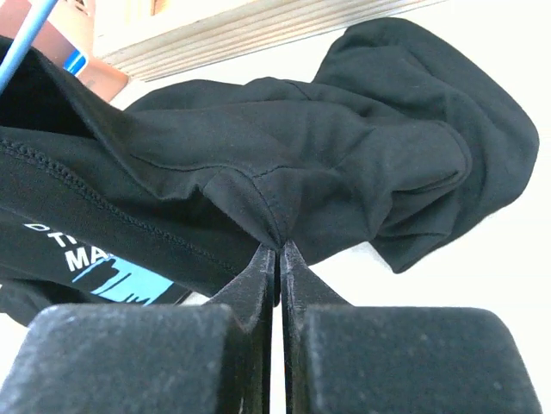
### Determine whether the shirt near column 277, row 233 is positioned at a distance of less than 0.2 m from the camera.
yes

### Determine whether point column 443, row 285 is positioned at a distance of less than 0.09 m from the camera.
no

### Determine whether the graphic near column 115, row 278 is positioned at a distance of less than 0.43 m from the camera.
yes

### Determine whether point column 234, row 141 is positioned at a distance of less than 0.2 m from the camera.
yes

